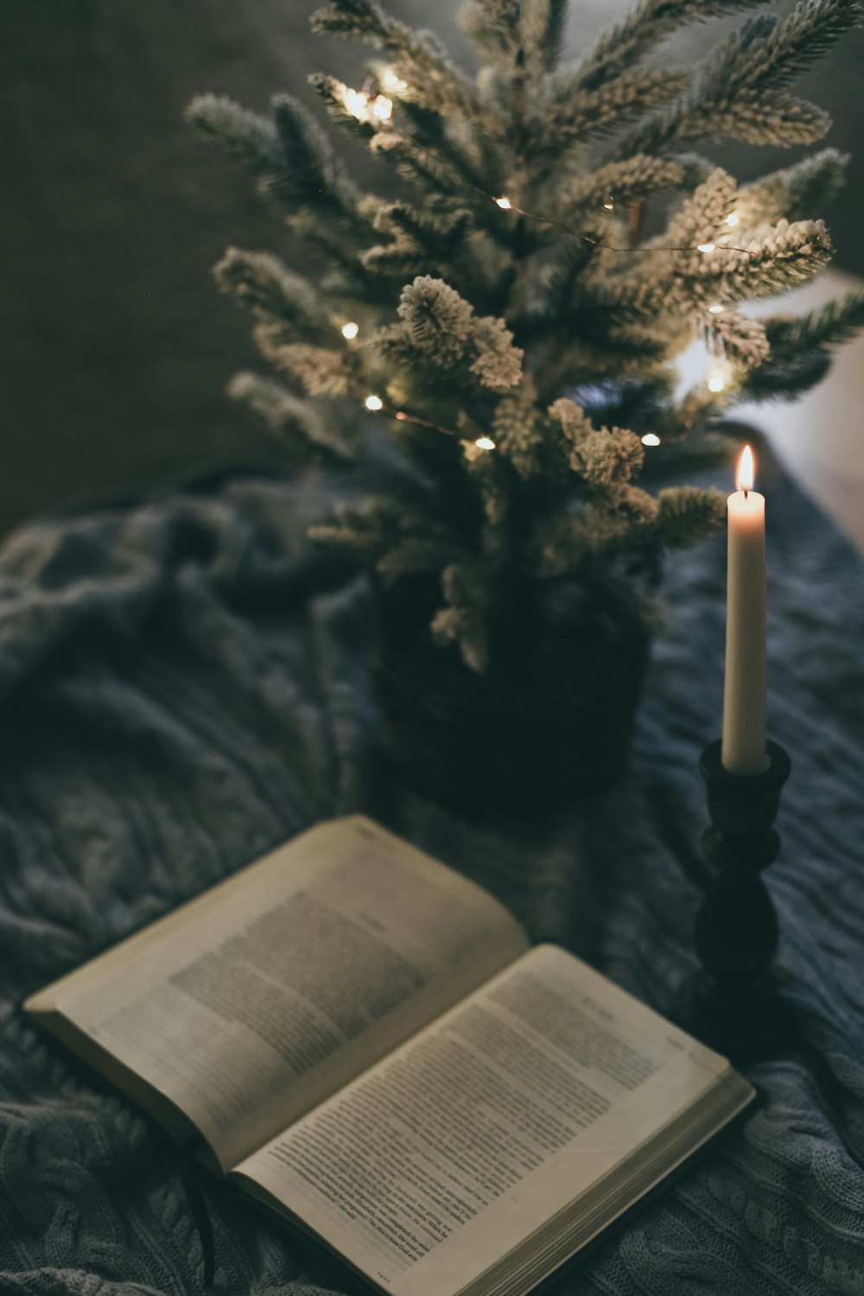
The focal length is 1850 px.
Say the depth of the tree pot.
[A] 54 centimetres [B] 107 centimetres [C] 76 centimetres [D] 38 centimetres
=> [B]
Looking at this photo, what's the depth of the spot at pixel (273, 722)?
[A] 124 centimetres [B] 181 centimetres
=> [A]
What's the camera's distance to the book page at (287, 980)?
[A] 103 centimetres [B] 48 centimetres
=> [A]
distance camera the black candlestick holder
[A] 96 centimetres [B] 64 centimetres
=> [A]
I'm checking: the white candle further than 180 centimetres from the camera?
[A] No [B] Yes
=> [A]
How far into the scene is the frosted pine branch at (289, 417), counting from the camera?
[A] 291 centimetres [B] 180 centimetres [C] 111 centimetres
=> [C]
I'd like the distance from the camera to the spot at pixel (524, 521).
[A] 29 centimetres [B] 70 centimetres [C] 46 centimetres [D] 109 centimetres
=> [D]
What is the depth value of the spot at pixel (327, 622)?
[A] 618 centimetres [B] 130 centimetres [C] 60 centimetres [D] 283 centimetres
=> [B]
